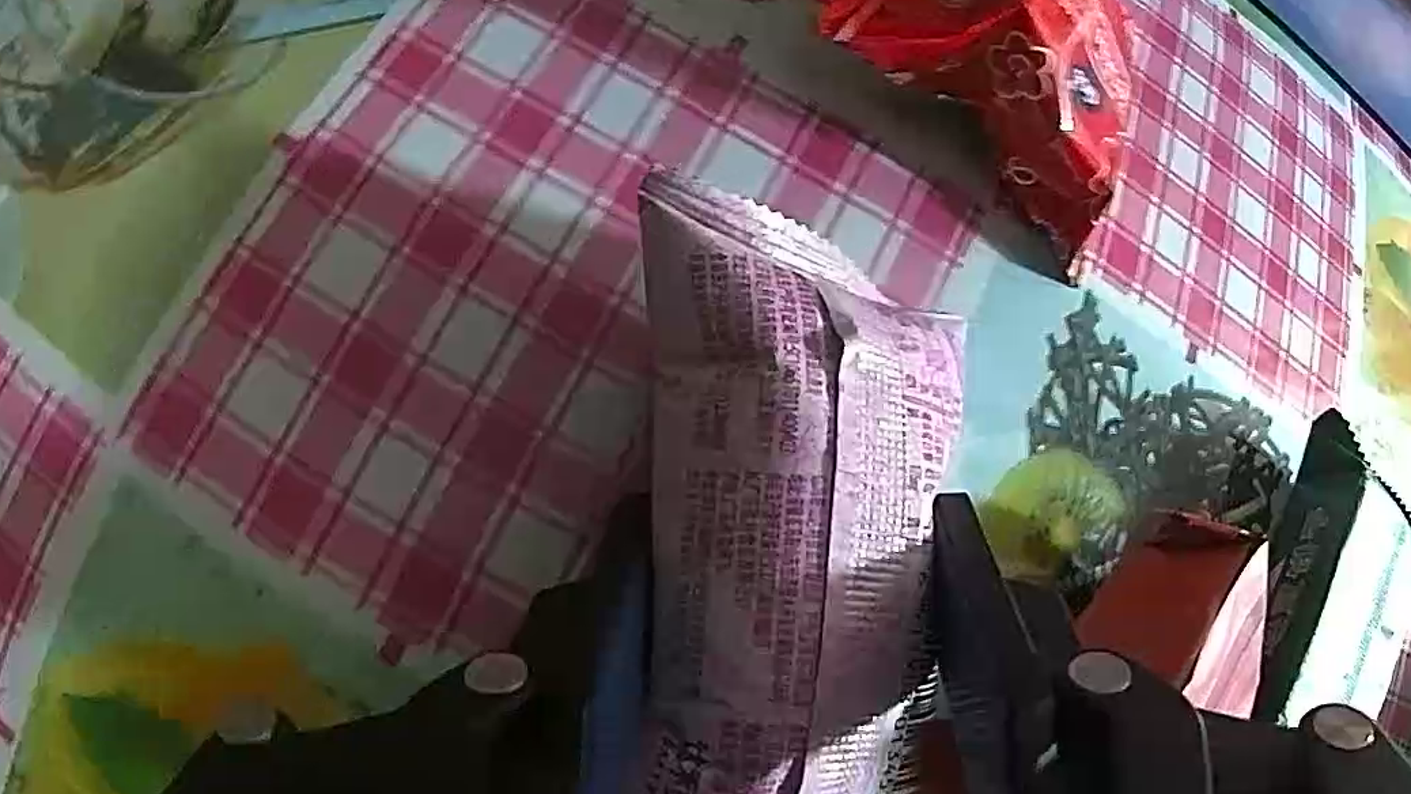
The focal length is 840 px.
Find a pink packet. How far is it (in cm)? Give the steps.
Location: (791, 460)
Endpoints: (652, 523), (926, 530)
Span in pixels = √((926 − 652)² + (530 − 523)²) = 274 px
Physical span ≈ 3.6 cm
Depth = focal length × physical span ÷ span in pixels = 840 × 3.6 ÷ 274 = 11.0 cm
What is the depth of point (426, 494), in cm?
12.2
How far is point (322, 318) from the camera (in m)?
0.125
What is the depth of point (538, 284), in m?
0.138
